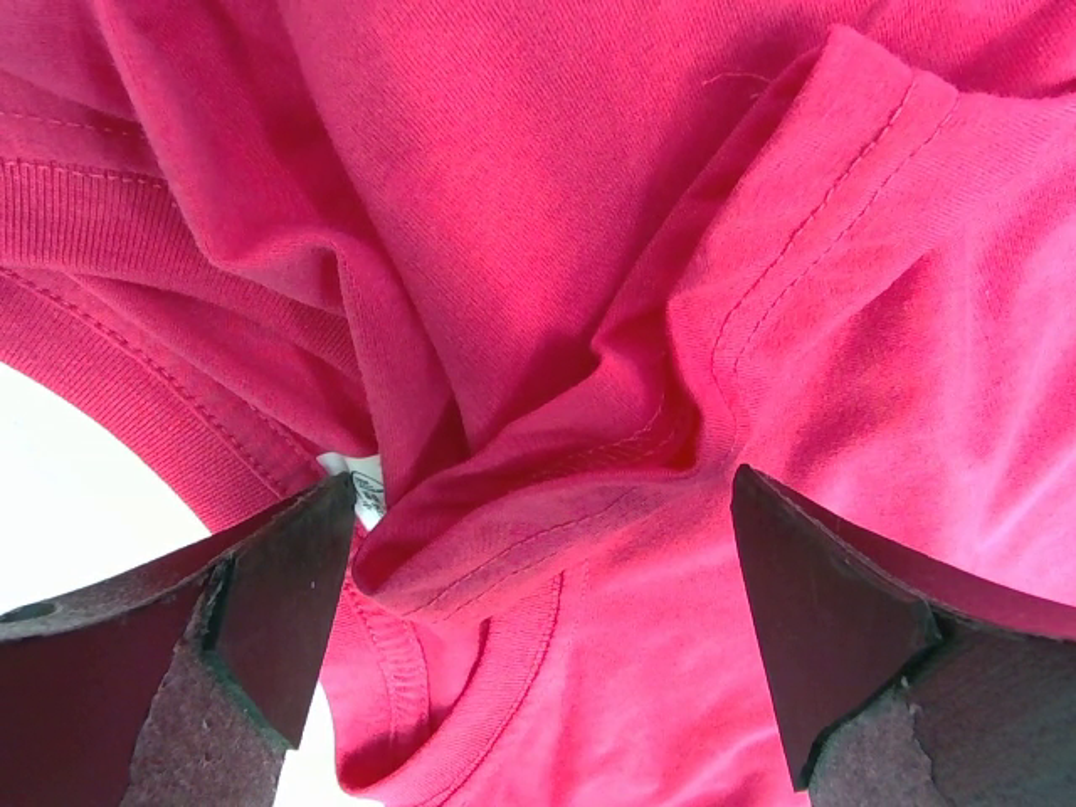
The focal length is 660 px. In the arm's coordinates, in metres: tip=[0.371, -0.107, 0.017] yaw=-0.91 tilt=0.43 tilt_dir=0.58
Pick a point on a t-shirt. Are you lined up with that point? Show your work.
T-shirt: at (569, 259)
Where the gripper would land: (540, 488)
Gap right in the picture ≈ 0.006 m
Gap up in the picture ≈ 0.053 m
Picture right, in the arm's axes = (cos(yaw), sin(yaw)) = (cos(-0.91), sin(-0.91)) = (0.614, -0.790)
Picture up, in the arm's axes = (-sin(yaw), cos(yaw)) = (0.790, 0.614)
Move = gap right · picture right + gap up · picture up = 0.006 · (0.614, -0.790) + 0.053 · (0.790, 0.614) = (0.046, 0.028) m
New position = tip + move = (0.371, -0.107) + (0.046, 0.028) = (0.417, -0.079) m
Distance to move = √(0.046² + 0.028²) = 0.054 m
Lined up (within 0.02 m)? 0.054 ≥ 0.02, so no
